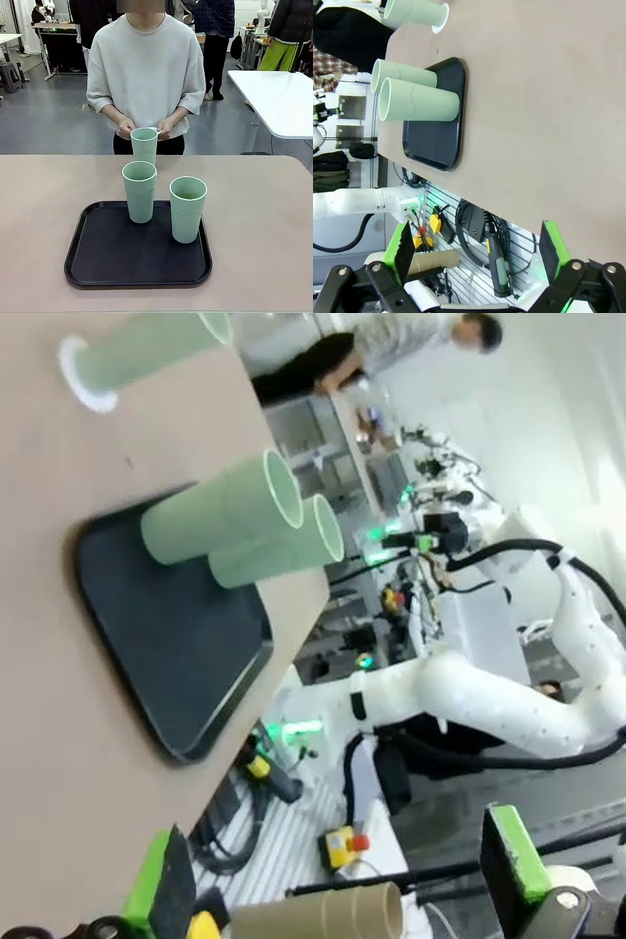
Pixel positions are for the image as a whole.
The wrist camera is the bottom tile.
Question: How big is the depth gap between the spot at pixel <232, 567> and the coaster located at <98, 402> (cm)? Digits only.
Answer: 13.9

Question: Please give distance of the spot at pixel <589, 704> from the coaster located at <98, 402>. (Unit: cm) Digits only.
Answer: 93.5

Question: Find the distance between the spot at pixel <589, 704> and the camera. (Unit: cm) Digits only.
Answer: 93.7

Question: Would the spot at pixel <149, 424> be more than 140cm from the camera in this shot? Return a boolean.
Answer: false

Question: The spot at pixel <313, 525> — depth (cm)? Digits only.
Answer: 63.4

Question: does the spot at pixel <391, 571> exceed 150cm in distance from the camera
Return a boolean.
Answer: true

